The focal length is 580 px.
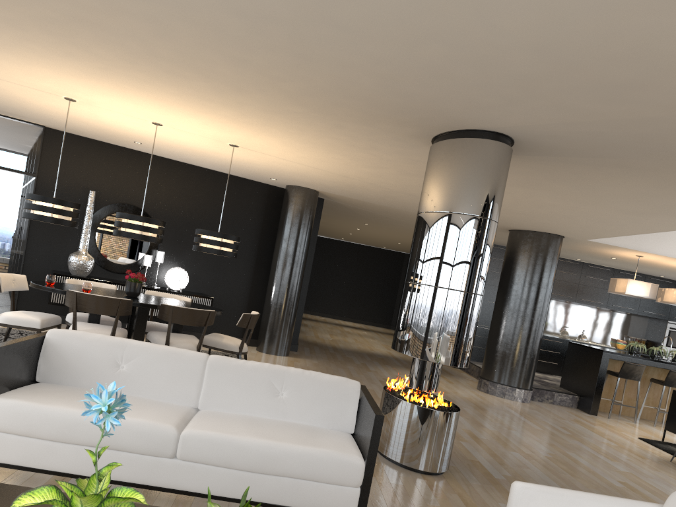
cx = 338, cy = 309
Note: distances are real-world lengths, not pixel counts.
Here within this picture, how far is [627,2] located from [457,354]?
8.92 feet

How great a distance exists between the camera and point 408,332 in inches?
189

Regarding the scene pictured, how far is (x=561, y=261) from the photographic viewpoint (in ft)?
40.7

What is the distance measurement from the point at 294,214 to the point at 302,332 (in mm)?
4998

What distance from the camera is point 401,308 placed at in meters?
4.99

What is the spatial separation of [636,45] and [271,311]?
7205 millimetres

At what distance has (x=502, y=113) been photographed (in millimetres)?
4039

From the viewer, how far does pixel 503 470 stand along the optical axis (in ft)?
17.1

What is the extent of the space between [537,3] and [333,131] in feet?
9.88

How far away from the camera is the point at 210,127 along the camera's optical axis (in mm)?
6204

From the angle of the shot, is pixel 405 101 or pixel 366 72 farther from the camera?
pixel 405 101

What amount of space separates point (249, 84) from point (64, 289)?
10.1 ft

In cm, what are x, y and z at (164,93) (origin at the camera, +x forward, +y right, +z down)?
(519, -155, -192)

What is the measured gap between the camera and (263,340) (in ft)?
30.9

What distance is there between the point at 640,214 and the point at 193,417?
5.57 metres

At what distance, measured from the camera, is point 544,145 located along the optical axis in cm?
459

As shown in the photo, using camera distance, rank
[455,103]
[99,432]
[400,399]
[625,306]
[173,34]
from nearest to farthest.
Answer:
1. [99,432]
2. [173,34]
3. [455,103]
4. [400,399]
5. [625,306]

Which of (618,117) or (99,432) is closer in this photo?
(99,432)

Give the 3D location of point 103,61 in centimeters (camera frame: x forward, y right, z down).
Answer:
(458, -184, -195)

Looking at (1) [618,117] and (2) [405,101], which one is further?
(2) [405,101]

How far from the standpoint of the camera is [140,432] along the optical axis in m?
2.91

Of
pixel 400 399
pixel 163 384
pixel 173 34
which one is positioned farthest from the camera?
pixel 400 399

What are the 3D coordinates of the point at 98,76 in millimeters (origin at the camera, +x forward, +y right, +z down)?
(5038, -2074, -2015)
